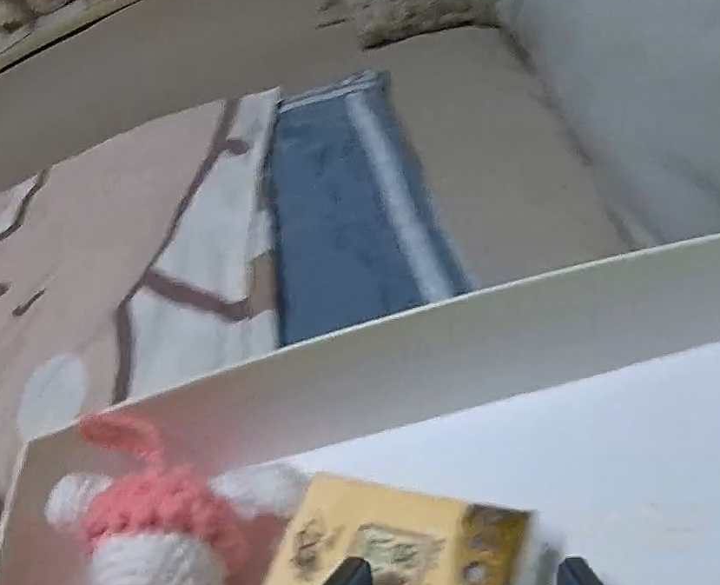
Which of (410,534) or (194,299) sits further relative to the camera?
(194,299)

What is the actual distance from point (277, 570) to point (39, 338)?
243 mm

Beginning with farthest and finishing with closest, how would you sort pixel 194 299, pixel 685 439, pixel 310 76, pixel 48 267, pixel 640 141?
pixel 310 76 > pixel 48 267 > pixel 194 299 > pixel 640 141 > pixel 685 439

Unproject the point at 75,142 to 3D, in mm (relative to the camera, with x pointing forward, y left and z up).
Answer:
(584, 281, 155)

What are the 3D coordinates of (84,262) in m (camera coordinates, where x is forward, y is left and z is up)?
(0.383, 0.174, 0.024)

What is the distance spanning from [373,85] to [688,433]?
0.35 m

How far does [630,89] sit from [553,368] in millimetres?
161

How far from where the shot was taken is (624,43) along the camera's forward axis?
0.975ft

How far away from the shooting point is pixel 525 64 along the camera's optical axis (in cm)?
48.2

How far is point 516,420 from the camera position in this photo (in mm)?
215

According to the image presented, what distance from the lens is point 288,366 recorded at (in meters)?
0.21

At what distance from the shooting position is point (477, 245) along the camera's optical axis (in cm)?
32.4

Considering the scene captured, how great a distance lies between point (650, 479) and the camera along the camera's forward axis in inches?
7.22

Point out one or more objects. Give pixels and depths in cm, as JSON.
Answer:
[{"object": "yellow box", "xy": [419, 572], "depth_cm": 15.7}]

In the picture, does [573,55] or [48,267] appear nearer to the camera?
[573,55]

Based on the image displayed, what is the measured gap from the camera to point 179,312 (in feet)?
1.02

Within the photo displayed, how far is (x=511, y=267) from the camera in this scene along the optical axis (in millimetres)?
309

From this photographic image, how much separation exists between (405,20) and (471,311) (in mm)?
444
